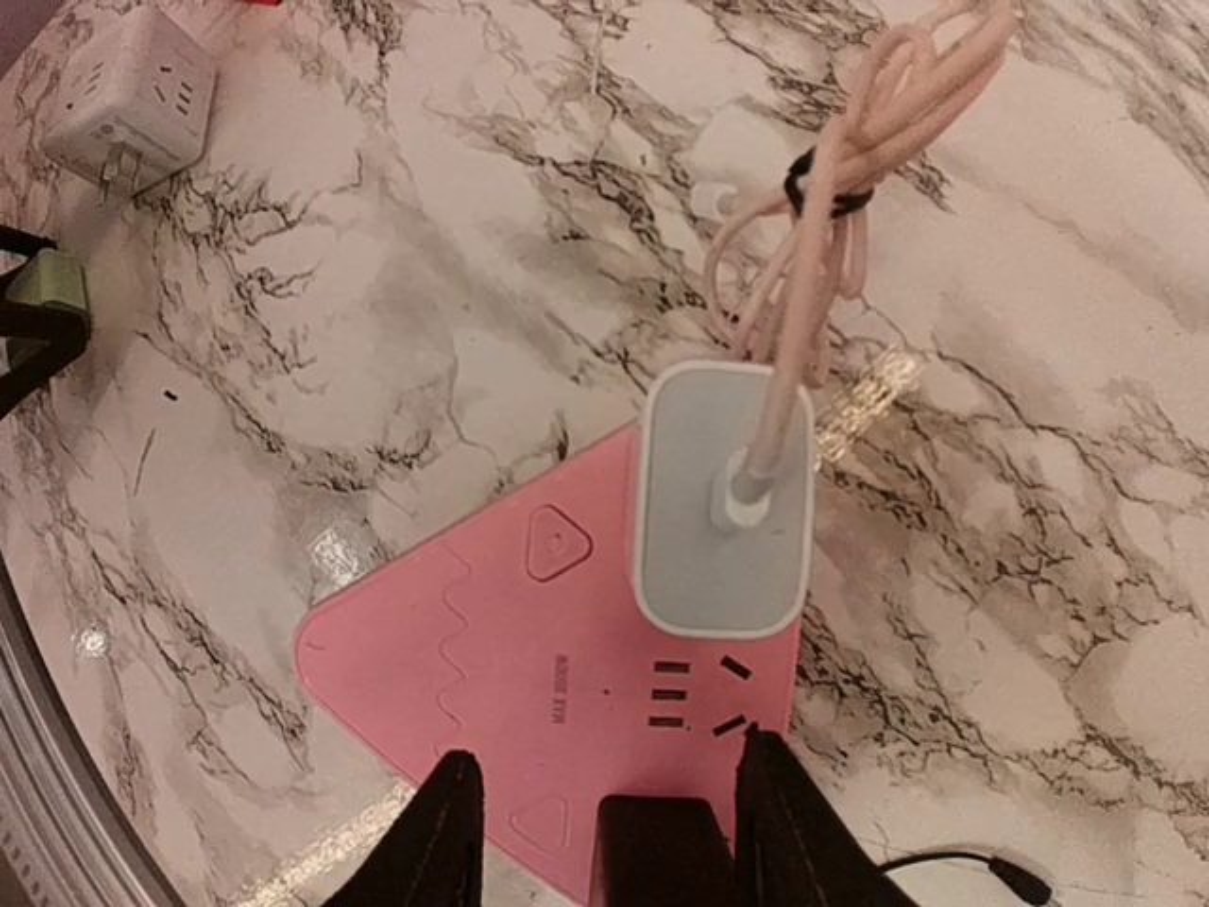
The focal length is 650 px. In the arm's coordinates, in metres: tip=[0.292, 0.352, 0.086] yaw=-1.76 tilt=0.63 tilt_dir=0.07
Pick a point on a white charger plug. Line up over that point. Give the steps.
White charger plug: pixel (136, 93)
Going straight down, the gripper lands at: (629, 715)
Gap right in the picture: about -0.177 m
Gap up in the picture: about 0.197 m
Picture right, in the arm's axes = (cos(yaw), sin(yaw)) = (cos(-1.76), sin(-1.76)) = (-0.188, -0.982)
Picture up, in the arm's axes = (-sin(yaw), cos(yaw)) = (0.982, -0.188)
Move = gap right * picture right + gap up * picture up = -0.177 * (-0.188, -0.982) + 0.197 * (0.982, -0.188) = (0.227, 0.137) m
New position = tip + move = (0.292, 0.352) + (0.227, 0.137) = (0.519, 0.489) m
Length of the move = sqrt(0.227^2 + 0.137^2) = 0.265 m
Already lined up (within 0.02 m)? 0.265 >= 0.02, so no
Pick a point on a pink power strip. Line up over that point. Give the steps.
Pink power strip: pixel (501, 643)
Going straight down, the gripper lands at: (629, 715)
Gap right in the picture: about -0.028 m
Gap up in the picture: about 0.017 m
Picture right, in the arm's axes = (cos(yaw), sin(yaw)) = (cos(-1.76), sin(-1.76)) = (-0.188, -0.982)
Picture up, in the arm's axes = (-sin(yaw), cos(yaw)) = (0.982, -0.188)
Move = gap right * picture right + gap up * picture up = -0.028 * (-0.188, -0.982) + 0.017 * (0.982, -0.188) = (0.022, 0.024) m
New position = tip + move = (0.292, 0.352) + (0.022, 0.024) = (0.314, 0.376) m
Length of the move = sqrt(0.022^2 + 0.024^2) = 0.033 m
Already lined up (within 0.02 m)? 0.033 >= 0.02, so no
